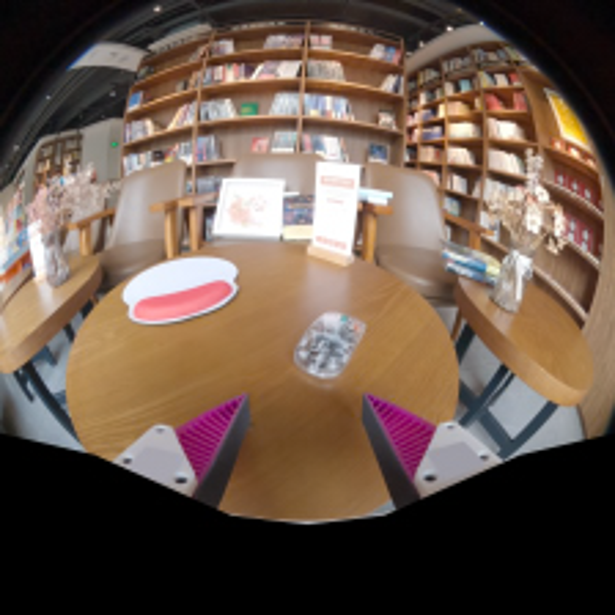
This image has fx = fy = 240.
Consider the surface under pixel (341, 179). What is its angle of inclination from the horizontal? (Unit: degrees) 88°.
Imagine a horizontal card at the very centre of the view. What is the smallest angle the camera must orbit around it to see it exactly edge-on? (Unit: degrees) 32°.
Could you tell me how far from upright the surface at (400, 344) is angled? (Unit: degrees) 90°.
